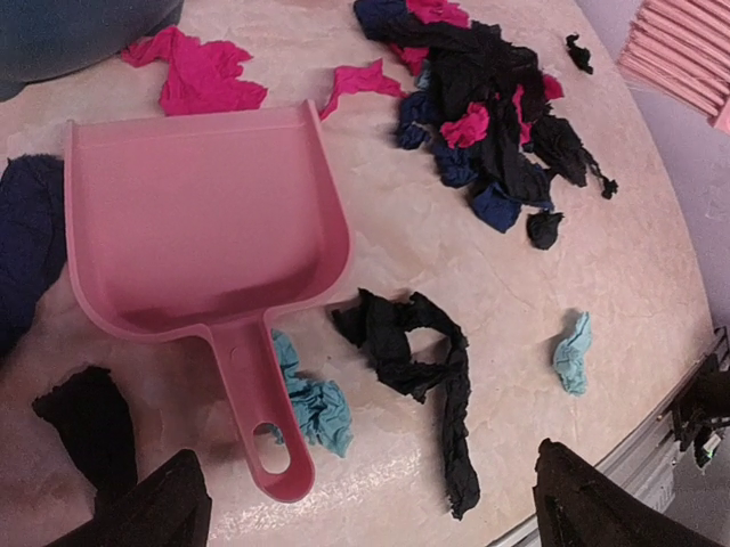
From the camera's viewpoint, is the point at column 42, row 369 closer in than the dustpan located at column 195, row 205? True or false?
true
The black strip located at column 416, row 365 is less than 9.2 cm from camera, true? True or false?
false
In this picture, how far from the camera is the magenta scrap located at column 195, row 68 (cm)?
about 20.1 cm
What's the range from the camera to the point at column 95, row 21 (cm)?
about 14.2 cm
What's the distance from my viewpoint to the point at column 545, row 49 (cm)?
about 42.9 cm
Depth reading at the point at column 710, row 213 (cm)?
about 50.4 cm
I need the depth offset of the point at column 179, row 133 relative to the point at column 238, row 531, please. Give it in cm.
about 3.9 cm
